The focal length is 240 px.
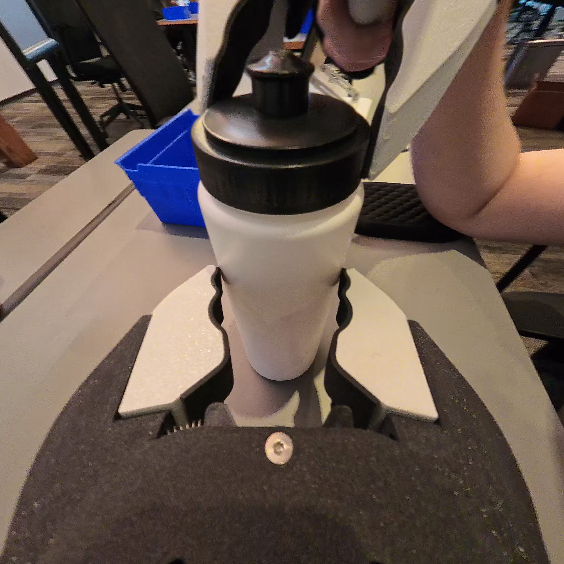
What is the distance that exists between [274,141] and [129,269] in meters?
0.333

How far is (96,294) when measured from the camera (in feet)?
0.990

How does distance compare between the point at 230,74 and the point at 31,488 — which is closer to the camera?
the point at 31,488

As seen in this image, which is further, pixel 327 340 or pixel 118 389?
pixel 327 340

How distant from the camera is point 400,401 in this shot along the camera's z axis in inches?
2.46

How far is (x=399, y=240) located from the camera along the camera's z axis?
34.3cm

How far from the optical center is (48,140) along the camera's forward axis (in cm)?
251.1

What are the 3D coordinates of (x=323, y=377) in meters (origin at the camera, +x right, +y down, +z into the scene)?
(0.040, 0.092, 0.229)

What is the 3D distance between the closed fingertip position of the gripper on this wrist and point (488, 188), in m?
0.281

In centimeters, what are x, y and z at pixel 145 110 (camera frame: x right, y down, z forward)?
(-58.5, -73.8, 101.6)

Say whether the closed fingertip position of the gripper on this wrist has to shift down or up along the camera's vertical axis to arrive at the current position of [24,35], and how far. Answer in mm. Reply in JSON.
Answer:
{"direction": "up", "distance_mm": 575}

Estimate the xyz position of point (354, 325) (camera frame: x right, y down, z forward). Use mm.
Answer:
(26, 16, 87)

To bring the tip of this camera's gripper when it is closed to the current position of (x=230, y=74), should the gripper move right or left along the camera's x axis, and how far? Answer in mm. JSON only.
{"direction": "left", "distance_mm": 20}

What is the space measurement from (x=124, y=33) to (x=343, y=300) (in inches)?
56.84

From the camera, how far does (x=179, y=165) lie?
42.2 cm

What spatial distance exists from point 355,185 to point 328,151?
0.062 feet

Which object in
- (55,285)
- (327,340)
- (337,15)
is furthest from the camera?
(55,285)

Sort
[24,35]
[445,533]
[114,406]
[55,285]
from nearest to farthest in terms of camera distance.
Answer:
1. [445,533]
2. [114,406]
3. [55,285]
4. [24,35]

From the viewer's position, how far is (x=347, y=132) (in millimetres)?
72

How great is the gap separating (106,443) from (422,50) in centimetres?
13.7

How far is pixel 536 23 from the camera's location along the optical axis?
342.7 cm

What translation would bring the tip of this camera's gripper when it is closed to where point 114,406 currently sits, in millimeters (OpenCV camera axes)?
(-41, 39, -85)

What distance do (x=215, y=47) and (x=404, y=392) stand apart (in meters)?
0.132

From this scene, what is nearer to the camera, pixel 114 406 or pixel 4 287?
pixel 114 406

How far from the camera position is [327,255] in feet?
0.317

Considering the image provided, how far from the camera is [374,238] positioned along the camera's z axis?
1.147 ft

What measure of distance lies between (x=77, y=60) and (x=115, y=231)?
3.081 meters
